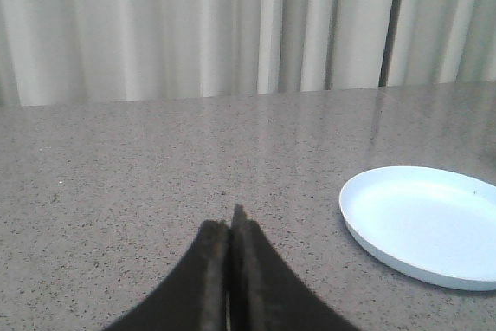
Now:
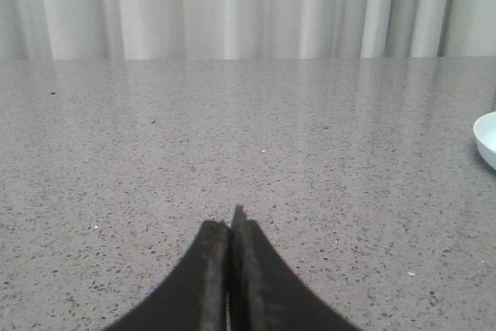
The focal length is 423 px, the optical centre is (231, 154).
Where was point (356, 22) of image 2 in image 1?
[251, 60]
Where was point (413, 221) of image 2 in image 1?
hidden
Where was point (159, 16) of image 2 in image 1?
[55, 60]
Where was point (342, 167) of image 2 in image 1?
hidden
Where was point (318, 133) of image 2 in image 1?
[215, 201]
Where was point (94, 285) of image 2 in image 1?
out of view
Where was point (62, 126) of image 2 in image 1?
out of view
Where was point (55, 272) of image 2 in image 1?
out of view
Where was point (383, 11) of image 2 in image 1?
[274, 51]
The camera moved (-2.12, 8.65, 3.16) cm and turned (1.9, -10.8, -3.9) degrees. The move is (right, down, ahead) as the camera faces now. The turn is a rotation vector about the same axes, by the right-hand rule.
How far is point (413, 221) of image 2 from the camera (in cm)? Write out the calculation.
In image 1: hidden, so can't triangulate
Depth by eye ≈ 27.4 cm
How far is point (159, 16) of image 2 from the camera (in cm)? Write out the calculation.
In image 1: (55, 60)
Lens distortion: small
With the camera's turn undone = (55, 60) rotated by (-1.9, 10.8, 3.9) degrees = (149, 71)
Disparity in y = 71 - 16 = 55 px
Pixels from centre = 71 - 154 = -83 px
Depth = (focal length · move down - pixels from centre · move ahead) / disparity = (423 · 8.65 - (-83) · 3.16) / 55 = (3658.95 - (-262.28)) / 55 = 3921.23 / 55 = 71.3 cm
